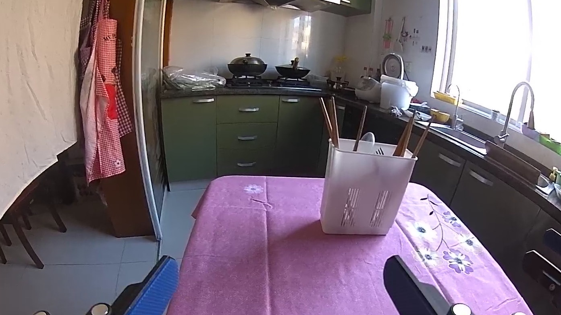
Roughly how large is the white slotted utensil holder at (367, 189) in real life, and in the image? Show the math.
Physical span: about 15.9 cm
Edges: (362, 234), (373, 144)
Apparent span = sqrt((373 - 362)^2 + (234 - 144)^2) = 91 px
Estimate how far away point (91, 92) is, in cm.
80.0
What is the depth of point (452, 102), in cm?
129.5
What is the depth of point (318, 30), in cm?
207.3
